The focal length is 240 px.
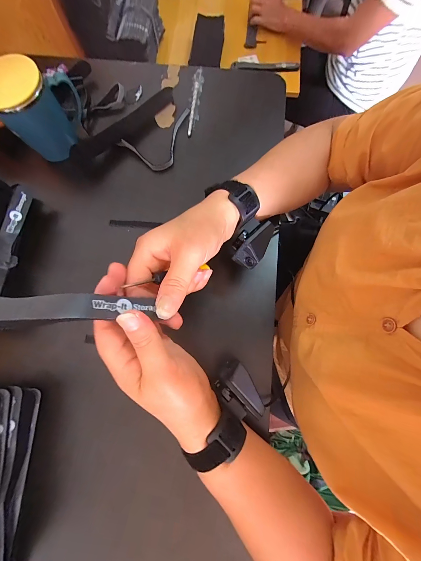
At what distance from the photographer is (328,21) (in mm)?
622

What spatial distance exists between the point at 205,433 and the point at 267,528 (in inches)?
4.23

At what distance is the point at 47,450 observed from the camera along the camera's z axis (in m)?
0.323

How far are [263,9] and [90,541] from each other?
1.215 meters

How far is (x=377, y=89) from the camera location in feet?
2.397

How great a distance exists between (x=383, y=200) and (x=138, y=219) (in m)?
0.311

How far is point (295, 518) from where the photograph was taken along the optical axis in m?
0.227

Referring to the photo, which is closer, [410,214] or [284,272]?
[410,214]

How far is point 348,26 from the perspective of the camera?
583 mm

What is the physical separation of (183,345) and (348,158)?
447mm

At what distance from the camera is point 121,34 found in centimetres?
59.5

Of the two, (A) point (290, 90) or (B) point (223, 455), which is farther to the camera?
(A) point (290, 90)

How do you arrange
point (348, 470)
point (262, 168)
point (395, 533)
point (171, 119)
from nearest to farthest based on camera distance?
point (395, 533)
point (348, 470)
point (262, 168)
point (171, 119)

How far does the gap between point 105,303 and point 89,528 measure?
318 mm

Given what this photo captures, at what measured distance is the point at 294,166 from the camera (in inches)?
12.14

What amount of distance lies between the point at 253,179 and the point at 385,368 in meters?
0.226

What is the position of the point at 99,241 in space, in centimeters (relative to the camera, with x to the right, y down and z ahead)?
(-16.7, -5.9, 36.7)

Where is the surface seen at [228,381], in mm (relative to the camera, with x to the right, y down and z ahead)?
(18, 103, 249)

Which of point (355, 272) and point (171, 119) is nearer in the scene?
point (355, 272)

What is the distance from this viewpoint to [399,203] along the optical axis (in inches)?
8.37

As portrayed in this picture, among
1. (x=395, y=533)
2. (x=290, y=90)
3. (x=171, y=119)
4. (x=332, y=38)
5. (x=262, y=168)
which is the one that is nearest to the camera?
(x=395, y=533)

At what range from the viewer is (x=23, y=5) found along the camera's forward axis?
456mm

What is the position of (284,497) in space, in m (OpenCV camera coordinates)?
(0.071, 0.208, 0.234)
